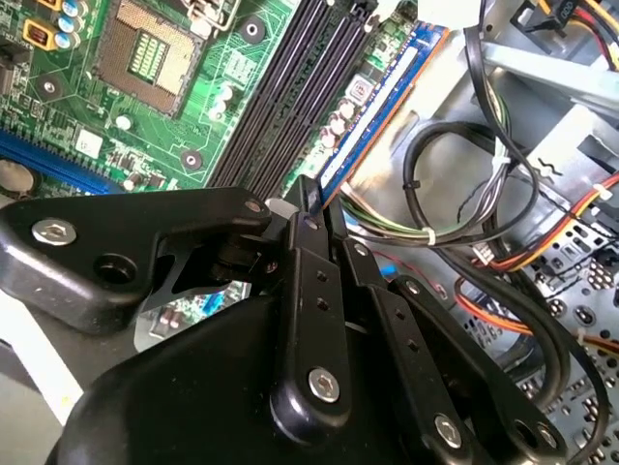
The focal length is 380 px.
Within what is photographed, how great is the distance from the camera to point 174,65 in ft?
0.61

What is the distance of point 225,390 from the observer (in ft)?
0.20

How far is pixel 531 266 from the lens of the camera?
26.0cm

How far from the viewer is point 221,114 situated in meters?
0.20

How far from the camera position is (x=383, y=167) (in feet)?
0.75

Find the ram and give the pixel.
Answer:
[380, 102]

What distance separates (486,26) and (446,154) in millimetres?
69

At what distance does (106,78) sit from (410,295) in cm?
17.7

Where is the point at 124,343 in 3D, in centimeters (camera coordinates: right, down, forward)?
(-3.4, 2.1, 7.1)

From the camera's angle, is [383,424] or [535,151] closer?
[383,424]

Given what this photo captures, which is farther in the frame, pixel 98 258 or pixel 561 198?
pixel 561 198

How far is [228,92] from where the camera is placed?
0.629 feet

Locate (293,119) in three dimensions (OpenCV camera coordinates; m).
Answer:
(-0.008, -0.057, 0.196)

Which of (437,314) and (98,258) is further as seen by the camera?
(437,314)

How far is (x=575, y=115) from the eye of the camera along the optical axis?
160 millimetres

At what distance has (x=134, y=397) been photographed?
53mm

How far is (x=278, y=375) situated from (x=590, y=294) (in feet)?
0.74

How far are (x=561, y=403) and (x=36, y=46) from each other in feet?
1.07
